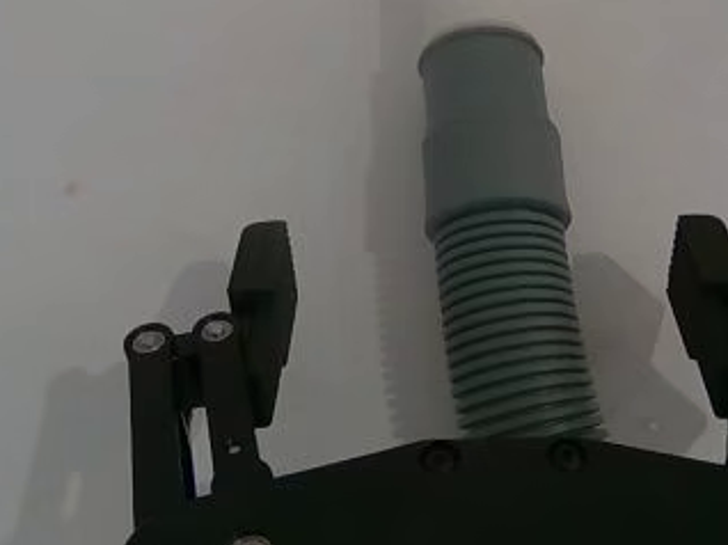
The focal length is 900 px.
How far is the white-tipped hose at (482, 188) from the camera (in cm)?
13.8
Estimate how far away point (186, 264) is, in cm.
14.2
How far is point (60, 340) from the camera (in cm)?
13.4
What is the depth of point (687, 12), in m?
0.180
